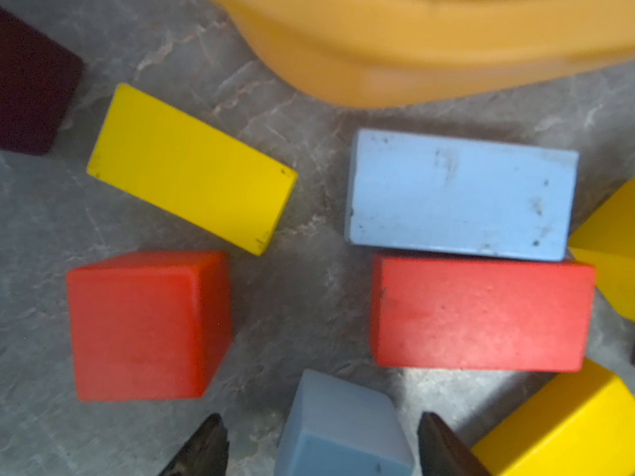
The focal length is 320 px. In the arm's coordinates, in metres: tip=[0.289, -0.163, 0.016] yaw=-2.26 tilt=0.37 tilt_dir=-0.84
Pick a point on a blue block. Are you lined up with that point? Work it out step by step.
Blue block: at (345, 461)
Where the gripper would land: (322, 419)
Gap right in the image ≈ 0.004 m
Gap up in the image ≈ 0.003 m
Image right, in the arm's axes = (cos(yaw), sin(yaw)) = (cos(-2.26), sin(-2.26)) = (-0.636, -0.772)
Image up, in the arm's axes = (-sin(yaw), cos(yaw)) = (0.772, -0.636)
Move = gap right × image right + gap up × image up = 0.004 × (-0.636, -0.772) + 0.003 × (0.772, -0.636) = (0.000, -0.005) m
Goal = tip + move = (0.289, -0.163) + (0.000, -0.005) = (0.289, -0.168) m
Length of the move = √(0.000² + (-0.005)²) = 0.005 m
Lined up (within 0.02 m)? 0.005 < 0.02, so yes
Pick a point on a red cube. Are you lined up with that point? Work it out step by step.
Red cube: at (457, 313)
Where the gripper would land: (322, 419)
Gap right in the image ≈ 0.038 m
Gap up in the image ≈ 0.031 m
Image right, in the arm's axes = (cos(yaw), sin(yaw)) = (cos(-2.26), sin(-2.26)) = (-0.636, -0.772)
Image up, in the arm's axes = (-sin(yaw), cos(yaw)) = (0.772, -0.636)
Move = gap right × image right + gap up × image up = 0.038 × (-0.636, -0.772) + 0.031 × (0.772, -0.636) = (0.000, -0.049) m
Goal = tip + move = (0.289, -0.163) + (0.000, -0.049) = (0.289, -0.212) m
Length of the move = √(0.000² + (-0.049)²) = 0.049 m
Lined up (within 0.02 m)? 0.049 ≥ 0.02, so no
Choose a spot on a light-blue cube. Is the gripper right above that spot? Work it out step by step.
Light-blue cube: at (441, 194)
Where the gripper would land: (322, 419)
Gap right in the image ≈ 0.032 m
Gap up in the image ≈ 0.062 m
Image right, in the arm's axes = (cos(yaw), sin(yaw)) = (cos(-2.26), sin(-2.26)) = (-0.636, -0.772)
Image up, in the arm's axes = (-sin(yaw), cos(yaw)) = (0.772, -0.636)
Move = gap right × image right + gap up × image up = 0.032 × (-0.636, -0.772) + 0.062 × (0.772, -0.636) = (0.028, -0.064) m
Goal = tip + move = (0.289, -0.163) + (0.028, -0.064) = (0.317, -0.227) m
Length of the move = √(0.028² + (-0.064)²) = 0.070 m
Lined up (within 0.02 m)? 0.070 ≥ 0.02, so no
